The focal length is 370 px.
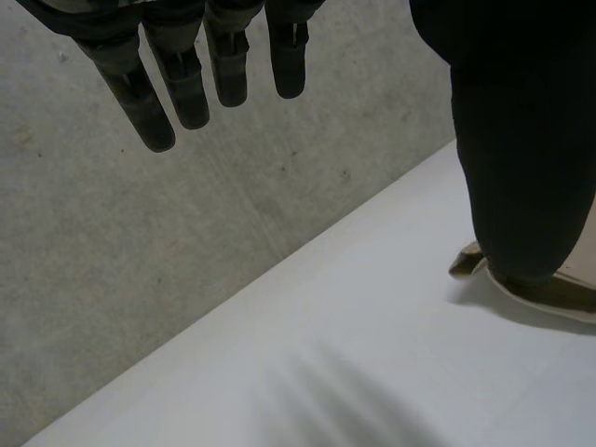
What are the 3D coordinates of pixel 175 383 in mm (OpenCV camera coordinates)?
(-182, 231, 535)

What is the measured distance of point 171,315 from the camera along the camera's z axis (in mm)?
660

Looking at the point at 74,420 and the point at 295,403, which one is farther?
the point at 74,420

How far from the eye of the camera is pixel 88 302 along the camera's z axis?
611mm

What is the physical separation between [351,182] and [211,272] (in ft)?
1.13

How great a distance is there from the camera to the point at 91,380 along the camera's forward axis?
0.62 metres

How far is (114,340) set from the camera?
2.057 feet

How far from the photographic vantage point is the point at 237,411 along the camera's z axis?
42.7 cm

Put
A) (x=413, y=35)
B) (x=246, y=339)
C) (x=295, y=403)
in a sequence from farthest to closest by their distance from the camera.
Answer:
(x=413, y=35) → (x=246, y=339) → (x=295, y=403)

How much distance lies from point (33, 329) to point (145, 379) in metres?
0.20

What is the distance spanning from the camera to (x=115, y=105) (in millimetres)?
616

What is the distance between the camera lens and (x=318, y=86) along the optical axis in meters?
0.75

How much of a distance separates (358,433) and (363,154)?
1.916 ft

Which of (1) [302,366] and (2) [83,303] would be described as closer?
(1) [302,366]

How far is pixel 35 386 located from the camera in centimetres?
58.8

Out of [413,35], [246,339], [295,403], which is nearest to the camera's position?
[295,403]

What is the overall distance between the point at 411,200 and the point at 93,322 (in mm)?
593

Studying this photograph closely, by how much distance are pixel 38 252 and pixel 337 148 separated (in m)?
0.57

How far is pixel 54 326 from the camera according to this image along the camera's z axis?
23.39 inches

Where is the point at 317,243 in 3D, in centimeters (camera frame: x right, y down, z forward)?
(3.6, 3.3, 72.0)

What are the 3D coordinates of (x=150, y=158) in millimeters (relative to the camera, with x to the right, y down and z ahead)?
(-260, -119, 639)

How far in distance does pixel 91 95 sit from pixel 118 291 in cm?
33.4

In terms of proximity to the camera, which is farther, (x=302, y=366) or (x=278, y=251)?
(x=278, y=251)
